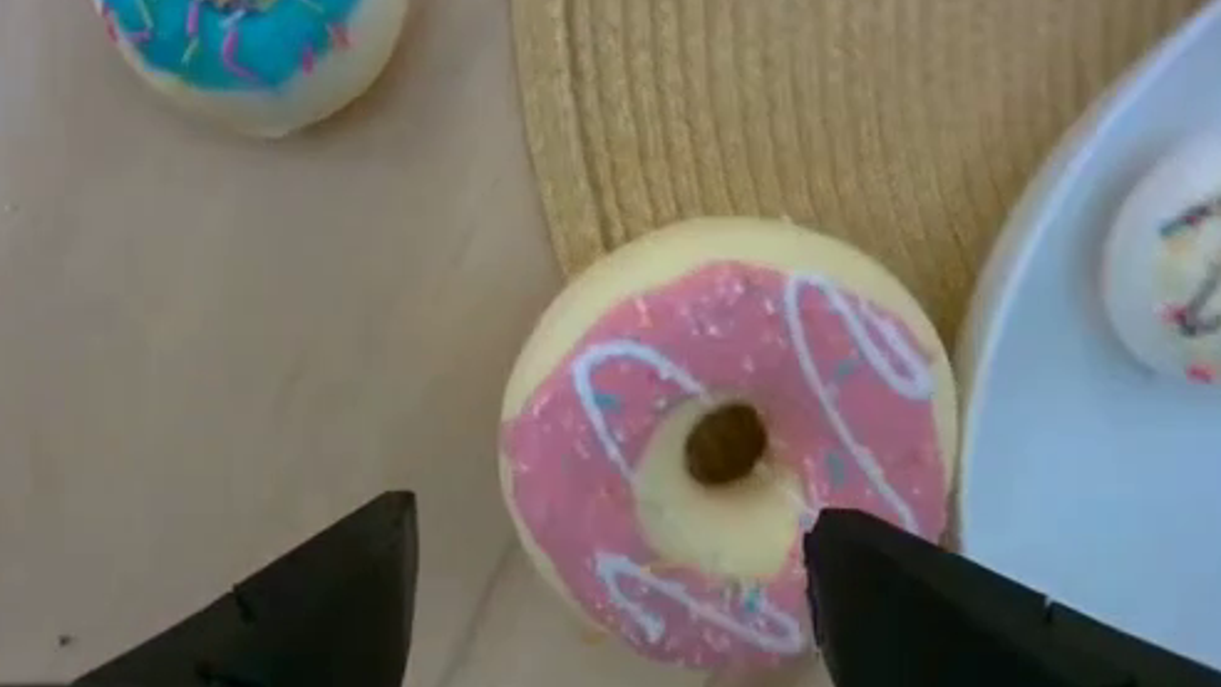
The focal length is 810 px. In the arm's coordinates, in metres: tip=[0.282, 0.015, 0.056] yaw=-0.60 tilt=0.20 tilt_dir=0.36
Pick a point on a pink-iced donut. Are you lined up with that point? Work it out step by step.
Pink-iced donut: at (725, 445)
Spot straight below the gripper: (592, 481)
Gap right in the picture ≈ 0.028 m
Gap up in the picture ≈ 0.001 m
Picture right, in the arm's axes = (cos(yaw), sin(yaw)) = (cos(-0.60), sin(-0.60)) = (0.825, -0.565)
Picture up, in the arm's axes = (-sin(yaw), cos(yaw)) = (0.565, 0.825)
Move = gap right · picture right + gap up · picture up = 0.028 · (0.825, -0.565) + 0.001 · (0.565, 0.825) = (0.024, -0.015) m
Goal = tip + move = (0.282, 0.015) + (0.024, -0.015) = (0.306, 0.000) m
Length of the move = √(0.024² + (-0.015)²) = 0.028 m
Lined up (within 0.02 m)? 0.028 ≥ 0.02, so no
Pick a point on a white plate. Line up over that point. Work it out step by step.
White plate: at (1137, 457)
Spot straight below the gripper: (592, 481)
Gap right in the picture ≈ 0.113 m
Gap up in the picture ≈ -0.004 m
Picture right, in the arm's axes = (cos(yaw), sin(yaw)) = (cos(-0.60), sin(-0.60)) = (0.825, -0.565)
Picture up, in the arm's axes = (-sin(yaw), cos(yaw)) = (0.565, 0.825)
Move = gap right · picture right + gap up · picture up = 0.113 · (0.825, -0.565) + (-0.004) · (0.565, 0.825) = (0.091, -0.067) m
Goal = tip + move = (0.282, 0.015) + (0.091, -0.067) = (0.373, -0.052) m
Length of the move = √(0.091² + (-0.067)²) = 0.113 m
Lined up to begin with (within 0.02 m)? 0.113 ≥ 0.02, so no
